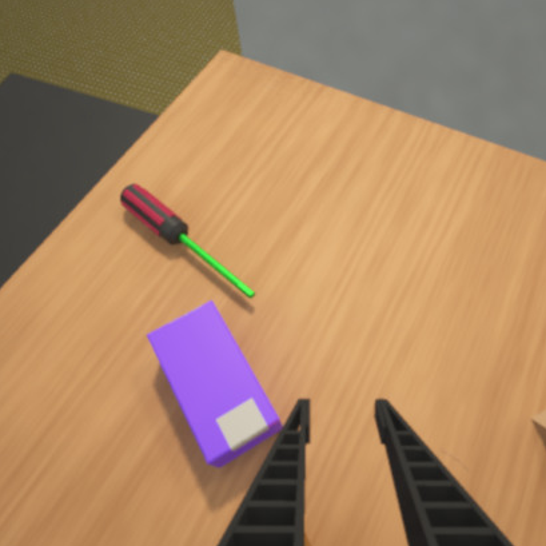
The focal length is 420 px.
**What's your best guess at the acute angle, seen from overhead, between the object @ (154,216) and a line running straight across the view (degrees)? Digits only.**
44

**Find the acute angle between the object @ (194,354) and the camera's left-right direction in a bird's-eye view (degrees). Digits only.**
61

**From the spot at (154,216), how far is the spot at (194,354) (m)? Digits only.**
0.092

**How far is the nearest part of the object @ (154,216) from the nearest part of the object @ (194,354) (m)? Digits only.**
0.016

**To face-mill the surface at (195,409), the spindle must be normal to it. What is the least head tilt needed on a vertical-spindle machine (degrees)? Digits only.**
0

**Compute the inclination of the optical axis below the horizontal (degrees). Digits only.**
61

